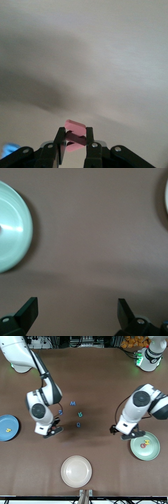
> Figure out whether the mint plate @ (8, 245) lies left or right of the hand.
left
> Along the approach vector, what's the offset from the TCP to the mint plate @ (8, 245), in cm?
14.0 cm
